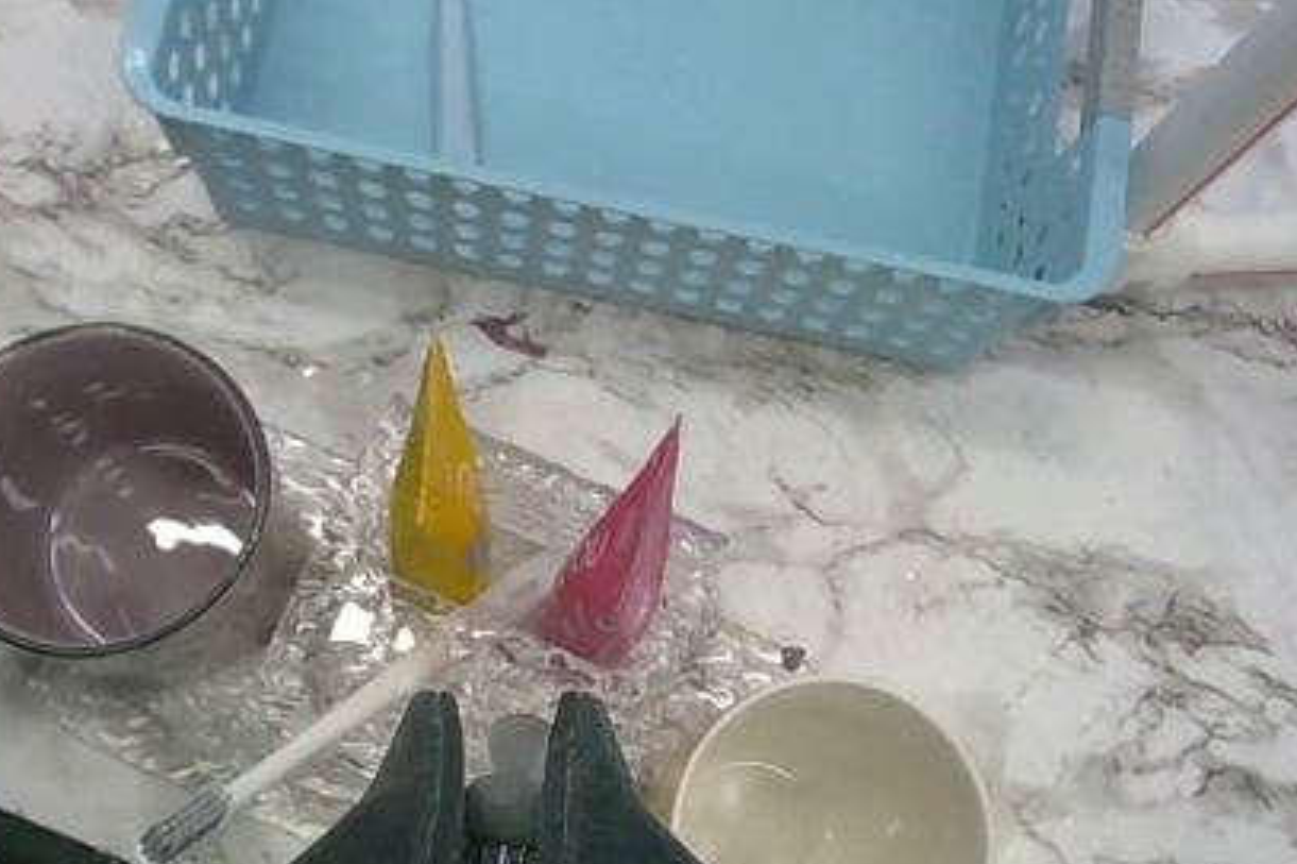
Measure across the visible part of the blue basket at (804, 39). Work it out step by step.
Real size ~ 29.9 cm
Edges: (129, 79), (1132, 79)
Size in pixels = 1132 - 129 = 1003 px
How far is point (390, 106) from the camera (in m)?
0.444
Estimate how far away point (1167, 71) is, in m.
0.481
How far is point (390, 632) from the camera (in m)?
0.408
